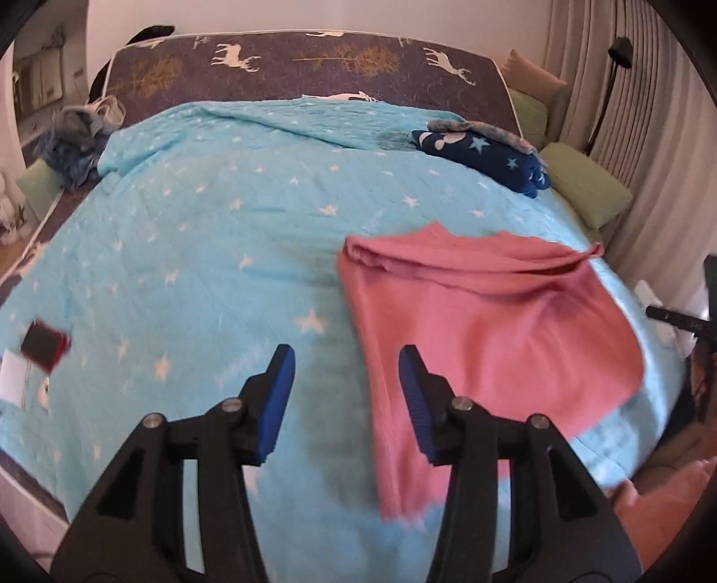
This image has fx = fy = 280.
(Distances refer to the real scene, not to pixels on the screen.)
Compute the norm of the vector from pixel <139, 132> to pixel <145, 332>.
roughly 93.9 cm
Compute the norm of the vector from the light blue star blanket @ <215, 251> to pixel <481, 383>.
roughly 30.4 cm
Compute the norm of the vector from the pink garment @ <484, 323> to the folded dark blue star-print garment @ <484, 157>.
roughly 48.6 cm
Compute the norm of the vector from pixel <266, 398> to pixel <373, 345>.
roughly 12.3 cm
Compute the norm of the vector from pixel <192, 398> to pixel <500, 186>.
roughly 65.3 cm
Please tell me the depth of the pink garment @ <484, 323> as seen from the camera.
roughly 22.2 cm
